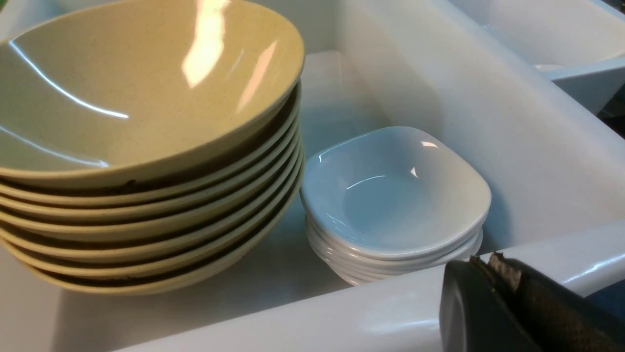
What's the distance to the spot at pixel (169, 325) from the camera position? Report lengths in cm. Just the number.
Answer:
33
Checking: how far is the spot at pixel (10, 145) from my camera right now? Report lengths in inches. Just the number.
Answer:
11
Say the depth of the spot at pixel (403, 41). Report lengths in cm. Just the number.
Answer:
44
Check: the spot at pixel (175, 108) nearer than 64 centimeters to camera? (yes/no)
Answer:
yes
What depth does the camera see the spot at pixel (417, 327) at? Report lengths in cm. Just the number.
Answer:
17
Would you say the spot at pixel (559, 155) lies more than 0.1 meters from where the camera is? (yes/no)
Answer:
yes
